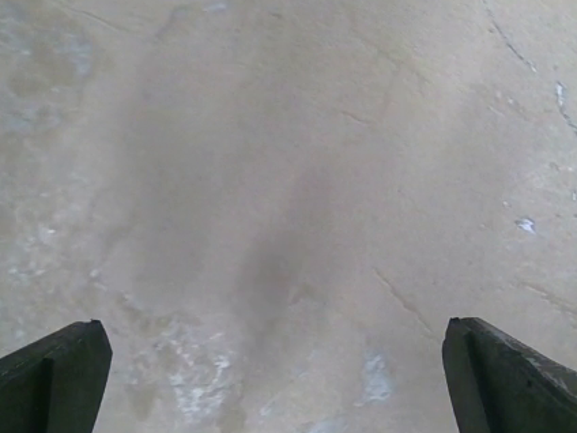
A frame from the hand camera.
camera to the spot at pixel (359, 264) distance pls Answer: 9.2 inches.
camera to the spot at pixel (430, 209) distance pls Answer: 9.2 inches.
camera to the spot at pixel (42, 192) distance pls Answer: 9.1 inches.
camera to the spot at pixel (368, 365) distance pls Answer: 9.4 inches.
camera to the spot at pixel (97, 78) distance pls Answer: 9.0 inches.
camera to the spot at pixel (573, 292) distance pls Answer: 9.3 inches.
